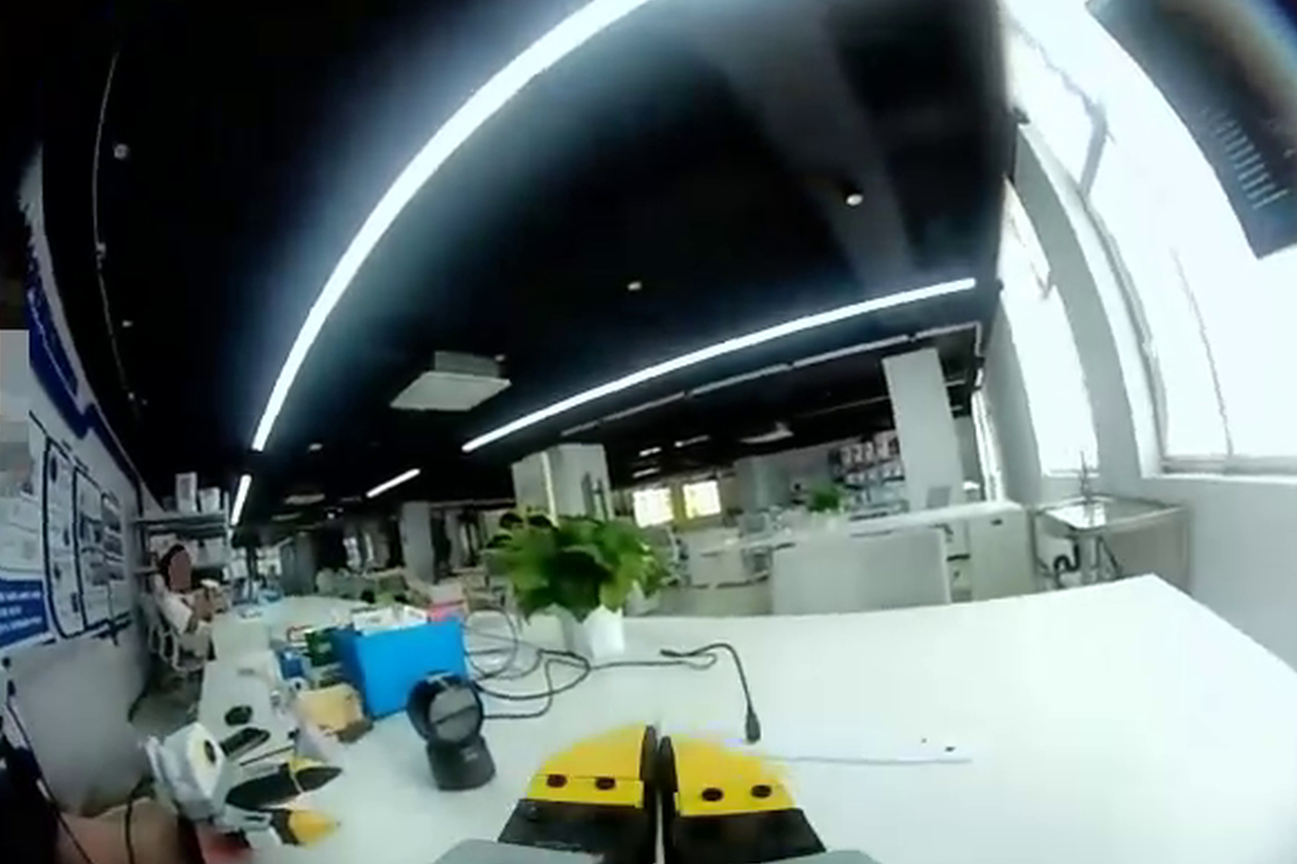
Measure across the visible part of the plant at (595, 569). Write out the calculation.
Physical size ≈ 37.2 cm
Edge pixels: (489, 564), (664, 573)
Size in pixels = √((664 − 489)² + (573 − 564)²) = 175 px
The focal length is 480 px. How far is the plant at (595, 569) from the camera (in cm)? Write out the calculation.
Depth = focal length × physical size / size in pixels = 480 × 37.2 / 175 = 102.0 cm
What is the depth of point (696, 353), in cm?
421.1
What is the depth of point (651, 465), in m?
5.159
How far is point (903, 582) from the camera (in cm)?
101.3
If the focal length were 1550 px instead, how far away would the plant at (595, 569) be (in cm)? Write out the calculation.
Depth = focal length × physical size / size in pixels = 1550 × 37.2 / 175 = 329.5 cm
